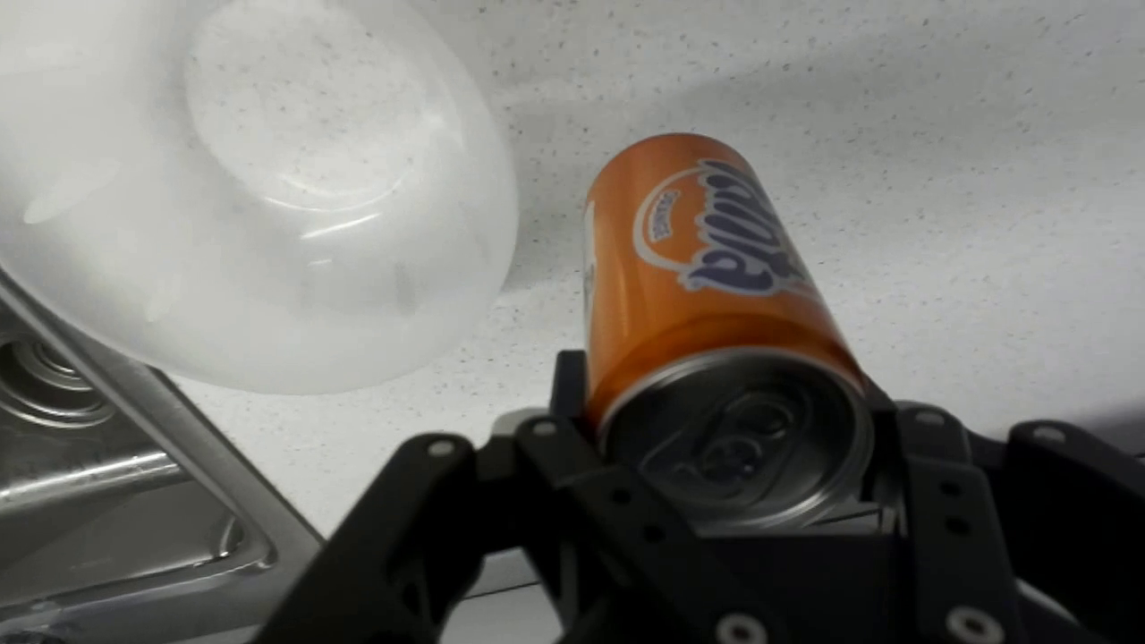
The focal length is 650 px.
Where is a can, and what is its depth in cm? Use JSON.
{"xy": [725, 408], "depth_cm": 13.1}
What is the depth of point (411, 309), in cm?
31.6
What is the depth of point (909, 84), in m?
0.323
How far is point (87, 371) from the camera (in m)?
0.401
